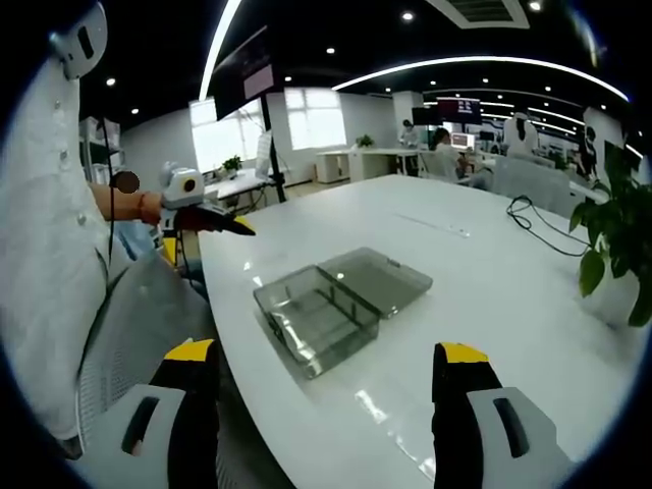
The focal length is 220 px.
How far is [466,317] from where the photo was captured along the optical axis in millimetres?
262

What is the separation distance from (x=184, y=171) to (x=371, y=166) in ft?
13.18

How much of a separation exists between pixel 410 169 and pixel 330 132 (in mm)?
2442

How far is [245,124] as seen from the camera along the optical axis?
13.174 ft

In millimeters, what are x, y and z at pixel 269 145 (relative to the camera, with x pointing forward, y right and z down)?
(891, -264, -481)

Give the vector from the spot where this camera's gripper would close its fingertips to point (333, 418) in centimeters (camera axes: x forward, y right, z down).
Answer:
(4.9, 0.3, 11.5)

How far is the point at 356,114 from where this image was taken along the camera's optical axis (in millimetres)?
5229

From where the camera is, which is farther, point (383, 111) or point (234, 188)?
point (383, 111)

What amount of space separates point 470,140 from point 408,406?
2999 millimetres

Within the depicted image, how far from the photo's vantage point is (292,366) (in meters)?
0.24

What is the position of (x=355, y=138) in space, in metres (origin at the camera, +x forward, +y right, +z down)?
(5.453, 0.797, -3.121)

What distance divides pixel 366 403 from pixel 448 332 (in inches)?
5.89

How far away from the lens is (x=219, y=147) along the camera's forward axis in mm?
3946

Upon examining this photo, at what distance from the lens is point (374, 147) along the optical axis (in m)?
4.42

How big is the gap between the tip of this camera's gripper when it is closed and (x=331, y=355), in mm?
108

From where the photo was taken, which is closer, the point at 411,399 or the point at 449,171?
the point at 411,399

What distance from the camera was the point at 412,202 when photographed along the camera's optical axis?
0.77 meters

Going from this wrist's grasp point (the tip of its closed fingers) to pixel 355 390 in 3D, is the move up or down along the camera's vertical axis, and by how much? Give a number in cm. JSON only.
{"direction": "down", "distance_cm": 9.7}

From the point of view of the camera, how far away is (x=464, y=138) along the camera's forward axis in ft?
6.88

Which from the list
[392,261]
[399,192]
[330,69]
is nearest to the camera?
[392,261]

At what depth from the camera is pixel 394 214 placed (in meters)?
0.66

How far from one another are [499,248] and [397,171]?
4.19 m

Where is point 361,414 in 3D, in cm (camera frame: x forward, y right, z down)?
(17.5, 3.6, 17.2)

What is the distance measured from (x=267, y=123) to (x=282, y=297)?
95.3 centimetres

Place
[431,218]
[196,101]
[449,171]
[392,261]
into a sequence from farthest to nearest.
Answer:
[196,101]
[449,171]
[431,218]
[392,261]

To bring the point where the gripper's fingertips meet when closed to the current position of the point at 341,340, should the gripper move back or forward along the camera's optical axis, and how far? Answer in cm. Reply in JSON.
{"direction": "forward", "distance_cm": 9.3}
